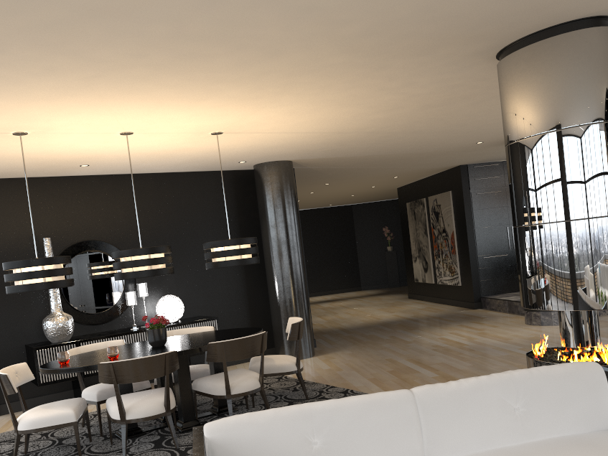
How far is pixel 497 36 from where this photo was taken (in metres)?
4.25

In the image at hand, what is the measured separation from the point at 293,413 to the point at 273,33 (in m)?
2.14

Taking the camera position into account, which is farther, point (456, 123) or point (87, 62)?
point (456, 123)

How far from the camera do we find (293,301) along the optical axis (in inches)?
340

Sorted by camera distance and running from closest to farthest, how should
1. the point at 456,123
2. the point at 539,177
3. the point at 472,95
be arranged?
the point at 539,177, the point at 472,95, the point at 456,123

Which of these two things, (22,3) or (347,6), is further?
(347,6)

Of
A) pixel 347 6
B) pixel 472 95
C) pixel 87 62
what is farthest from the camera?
pixel 472 95

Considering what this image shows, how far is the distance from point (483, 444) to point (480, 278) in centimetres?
945

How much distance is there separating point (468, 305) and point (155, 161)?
7113 mm

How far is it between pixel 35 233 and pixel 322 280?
1287 cm

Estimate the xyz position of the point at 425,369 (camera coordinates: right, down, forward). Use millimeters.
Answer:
(1368, 1593, 7042)

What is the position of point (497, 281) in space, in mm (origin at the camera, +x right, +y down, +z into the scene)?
(3683, 1026, 12000)

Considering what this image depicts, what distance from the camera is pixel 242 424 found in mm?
2707

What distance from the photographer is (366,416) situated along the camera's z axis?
277 cm

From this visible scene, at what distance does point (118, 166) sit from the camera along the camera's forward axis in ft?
25.0

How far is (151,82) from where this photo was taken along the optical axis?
436 cm

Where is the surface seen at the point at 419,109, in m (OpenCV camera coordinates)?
(1.14, -1.16, 6.35)

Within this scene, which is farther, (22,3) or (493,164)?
(493,164)

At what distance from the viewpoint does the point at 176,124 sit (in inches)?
226

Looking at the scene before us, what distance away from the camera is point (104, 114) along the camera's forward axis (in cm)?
508

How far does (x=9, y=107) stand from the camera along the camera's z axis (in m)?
4.56

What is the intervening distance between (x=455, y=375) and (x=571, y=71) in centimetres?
352

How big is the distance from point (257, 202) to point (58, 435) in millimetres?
4420
